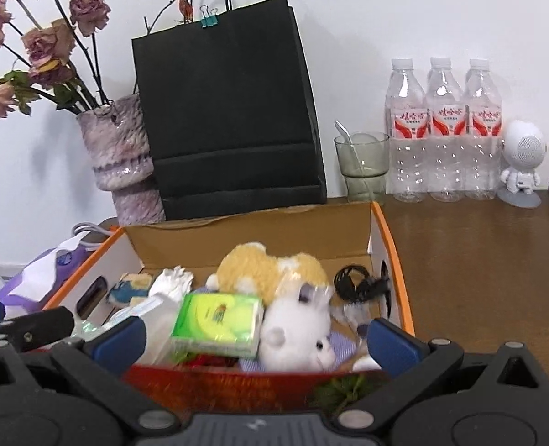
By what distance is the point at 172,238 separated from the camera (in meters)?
0.429

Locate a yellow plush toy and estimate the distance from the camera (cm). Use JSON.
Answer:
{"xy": [270, 271], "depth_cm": 29.6}

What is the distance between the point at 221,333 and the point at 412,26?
50.6cm

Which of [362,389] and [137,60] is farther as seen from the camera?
[137,60]

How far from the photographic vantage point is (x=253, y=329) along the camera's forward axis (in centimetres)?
24.3

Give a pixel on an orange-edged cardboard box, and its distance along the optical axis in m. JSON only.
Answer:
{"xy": [389, 244], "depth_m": 0.288}

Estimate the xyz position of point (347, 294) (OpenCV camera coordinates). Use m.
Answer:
(0.072, 0.069, 0.321)

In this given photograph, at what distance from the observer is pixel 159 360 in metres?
0.237

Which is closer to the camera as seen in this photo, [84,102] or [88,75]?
[84,102]

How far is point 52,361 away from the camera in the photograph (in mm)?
70

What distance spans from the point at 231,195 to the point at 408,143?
27.9cm

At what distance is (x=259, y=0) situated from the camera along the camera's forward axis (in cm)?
46.5

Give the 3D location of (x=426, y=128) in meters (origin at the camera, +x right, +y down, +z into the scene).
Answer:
(0.227, -0.143, 0.458)

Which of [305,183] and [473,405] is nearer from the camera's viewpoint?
[473,405]

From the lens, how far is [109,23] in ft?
1.697

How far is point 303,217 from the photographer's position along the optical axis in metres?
0.389

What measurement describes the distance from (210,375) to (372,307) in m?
0.177

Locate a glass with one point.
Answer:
(361, 166)

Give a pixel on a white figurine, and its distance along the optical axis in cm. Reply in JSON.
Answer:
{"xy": [523, 162], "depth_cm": 42.5}

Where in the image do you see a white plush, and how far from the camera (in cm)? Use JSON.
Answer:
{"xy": [297, 335], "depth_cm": 24.1}

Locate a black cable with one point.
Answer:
[359,283]

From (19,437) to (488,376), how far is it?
0.099 metres

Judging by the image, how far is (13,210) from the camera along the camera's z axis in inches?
32.23
